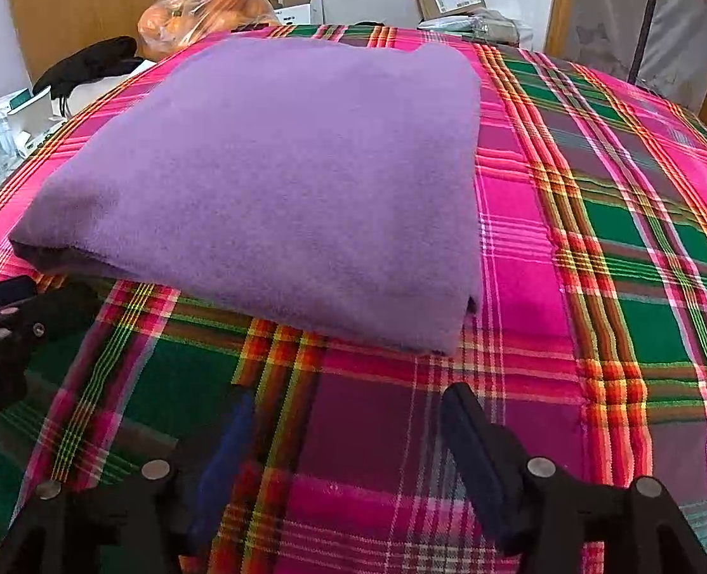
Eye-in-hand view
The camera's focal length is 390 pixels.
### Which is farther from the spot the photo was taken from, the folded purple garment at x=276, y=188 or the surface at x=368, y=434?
the folded purple garment at x=276, y=188

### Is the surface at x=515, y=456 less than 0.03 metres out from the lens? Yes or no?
no

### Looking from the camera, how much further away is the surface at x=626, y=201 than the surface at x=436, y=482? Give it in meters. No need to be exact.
~0.09 metres

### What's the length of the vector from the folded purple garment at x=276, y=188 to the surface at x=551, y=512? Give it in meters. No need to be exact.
~0.14 metres

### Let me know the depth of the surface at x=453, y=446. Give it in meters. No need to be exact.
~0.10 metres

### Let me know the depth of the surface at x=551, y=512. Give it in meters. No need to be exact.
~0.06 metres

